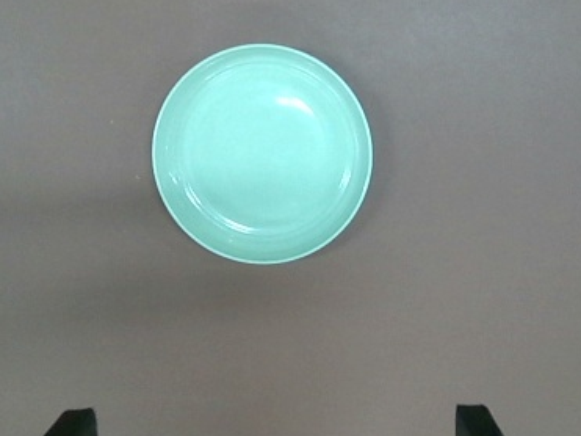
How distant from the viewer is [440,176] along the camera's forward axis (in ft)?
1.844

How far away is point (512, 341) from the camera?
58.9 centimetres

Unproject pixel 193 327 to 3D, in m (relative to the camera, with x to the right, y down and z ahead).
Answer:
(-0.095, 0.107, 0.607)

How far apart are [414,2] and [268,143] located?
18.3 centimetres

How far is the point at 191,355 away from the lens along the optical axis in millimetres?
613

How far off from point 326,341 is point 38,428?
31.3cm

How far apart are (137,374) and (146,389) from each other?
0.062 ft

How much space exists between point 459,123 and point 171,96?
0.863 feet

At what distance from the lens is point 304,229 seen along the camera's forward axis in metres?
0.571

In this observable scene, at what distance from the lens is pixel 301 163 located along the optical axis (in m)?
0.565

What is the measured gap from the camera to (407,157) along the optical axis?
1.840 ft

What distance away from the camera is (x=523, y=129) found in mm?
549

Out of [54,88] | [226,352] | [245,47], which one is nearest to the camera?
[245,47]

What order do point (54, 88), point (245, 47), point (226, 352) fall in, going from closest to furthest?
1. point (245, 47)
2. point (54, 88)
3. point (226, 352)

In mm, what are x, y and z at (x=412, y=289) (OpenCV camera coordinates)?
(119, 69, 585)

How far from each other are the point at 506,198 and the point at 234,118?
0.266 meters

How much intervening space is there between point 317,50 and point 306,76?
2.6 centimetres

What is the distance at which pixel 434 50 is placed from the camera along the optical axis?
54.0cm

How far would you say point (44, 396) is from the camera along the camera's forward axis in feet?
2.074

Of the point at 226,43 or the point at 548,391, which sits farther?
the point at 548,391

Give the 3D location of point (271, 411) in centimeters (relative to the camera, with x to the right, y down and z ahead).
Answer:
(-1.8, 19.5, 62.0)

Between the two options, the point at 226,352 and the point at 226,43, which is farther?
the point at 226,352

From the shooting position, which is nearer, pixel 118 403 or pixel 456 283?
pixel 456 283
